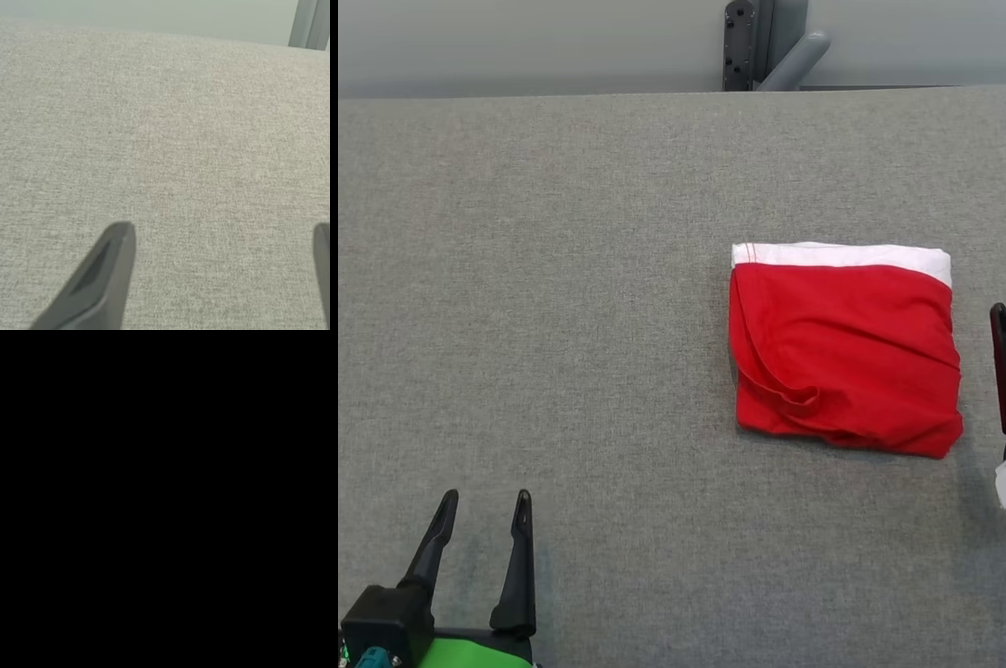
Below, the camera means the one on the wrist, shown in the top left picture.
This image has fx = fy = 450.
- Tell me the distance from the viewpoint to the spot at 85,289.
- about 85 millimetres
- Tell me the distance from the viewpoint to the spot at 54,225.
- about 207 millimetres
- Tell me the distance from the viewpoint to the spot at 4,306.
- about 174 millimetres
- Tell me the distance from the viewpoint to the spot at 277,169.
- about 248 millimetres
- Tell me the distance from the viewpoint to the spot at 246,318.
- about 173 millimetres
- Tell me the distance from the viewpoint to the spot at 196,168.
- about 244 millimetres
